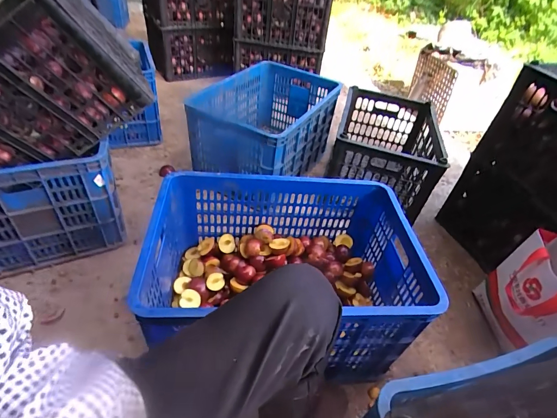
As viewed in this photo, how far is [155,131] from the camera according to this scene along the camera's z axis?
1325 mm

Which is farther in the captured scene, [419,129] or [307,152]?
[419,129]

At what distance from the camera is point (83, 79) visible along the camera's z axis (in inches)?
28.33

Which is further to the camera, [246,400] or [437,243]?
[437,243]

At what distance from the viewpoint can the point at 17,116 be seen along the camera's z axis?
702 mm

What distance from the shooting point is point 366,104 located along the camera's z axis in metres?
1.35

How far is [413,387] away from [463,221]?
808 mm

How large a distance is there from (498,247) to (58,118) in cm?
124.0

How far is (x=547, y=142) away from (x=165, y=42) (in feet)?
5.09

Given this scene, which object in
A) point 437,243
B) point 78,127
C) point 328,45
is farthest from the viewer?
point 328,45

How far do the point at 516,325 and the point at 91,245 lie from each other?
1095 mm

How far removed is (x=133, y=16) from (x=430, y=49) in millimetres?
1986

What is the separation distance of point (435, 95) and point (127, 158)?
161.1 centimetres

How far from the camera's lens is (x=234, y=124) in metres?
0.96

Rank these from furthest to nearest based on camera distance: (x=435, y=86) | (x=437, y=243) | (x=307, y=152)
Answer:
(x=435, y=86) → (x=307, y=152) → (x=437, y=243)

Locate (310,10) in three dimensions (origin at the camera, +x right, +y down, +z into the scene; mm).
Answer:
(150, -921, 1507)

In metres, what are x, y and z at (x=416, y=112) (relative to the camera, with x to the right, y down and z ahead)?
(0.561, -0.391, 1.318)

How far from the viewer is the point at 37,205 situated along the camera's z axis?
2.545 ft

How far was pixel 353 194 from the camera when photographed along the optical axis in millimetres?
819

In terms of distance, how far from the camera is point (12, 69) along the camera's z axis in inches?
25.10

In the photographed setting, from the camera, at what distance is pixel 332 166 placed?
109.6 centimetres

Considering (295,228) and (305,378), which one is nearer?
(305,378)

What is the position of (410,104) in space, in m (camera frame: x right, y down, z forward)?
(0.531, -0.419, 1.309)
